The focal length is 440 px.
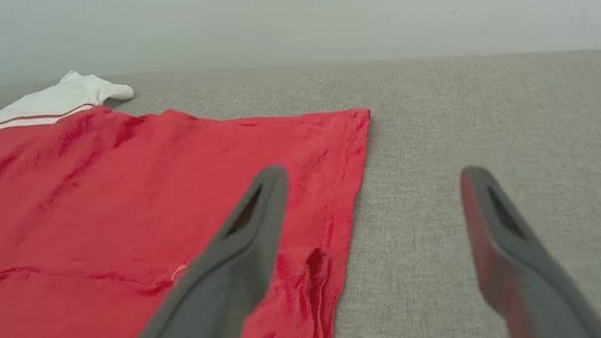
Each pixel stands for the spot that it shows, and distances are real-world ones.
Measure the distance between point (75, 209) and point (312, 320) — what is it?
206 millimetres

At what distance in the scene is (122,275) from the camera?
28.4 cm

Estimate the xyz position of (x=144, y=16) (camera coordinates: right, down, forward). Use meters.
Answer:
(-0.216, -0.215, 0.651)

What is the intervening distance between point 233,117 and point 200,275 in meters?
0.33

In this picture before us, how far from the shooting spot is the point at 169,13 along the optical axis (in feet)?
2.09

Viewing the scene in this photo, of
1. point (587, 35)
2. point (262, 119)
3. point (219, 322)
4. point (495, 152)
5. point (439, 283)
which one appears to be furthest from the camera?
point (587, 35)

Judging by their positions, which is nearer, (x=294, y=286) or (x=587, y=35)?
(x=294, y=286)

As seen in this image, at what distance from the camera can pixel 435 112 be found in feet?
1.15

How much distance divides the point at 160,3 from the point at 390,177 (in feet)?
1.56

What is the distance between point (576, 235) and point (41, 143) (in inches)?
16.05

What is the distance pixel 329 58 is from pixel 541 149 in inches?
15.18

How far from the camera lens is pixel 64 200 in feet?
1.16

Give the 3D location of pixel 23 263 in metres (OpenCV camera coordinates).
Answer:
(-0.177, 0.060, 0.311)

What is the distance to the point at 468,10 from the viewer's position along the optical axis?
53.8 cm

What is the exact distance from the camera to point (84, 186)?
0.36 metres

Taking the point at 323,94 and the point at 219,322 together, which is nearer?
the point at 219,322

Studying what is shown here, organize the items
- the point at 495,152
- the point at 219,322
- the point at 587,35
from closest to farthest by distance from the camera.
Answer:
1. the point at 219,322
2. the point at 495,152
3. the point at 587,35

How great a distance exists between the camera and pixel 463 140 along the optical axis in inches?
12.45

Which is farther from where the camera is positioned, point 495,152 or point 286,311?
point 495,152

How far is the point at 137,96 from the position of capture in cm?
47.6

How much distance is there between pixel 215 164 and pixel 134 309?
12.1cm

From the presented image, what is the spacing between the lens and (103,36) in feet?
2.26

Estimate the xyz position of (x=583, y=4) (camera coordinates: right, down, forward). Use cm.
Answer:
(35.2, -20.7, 49.8)
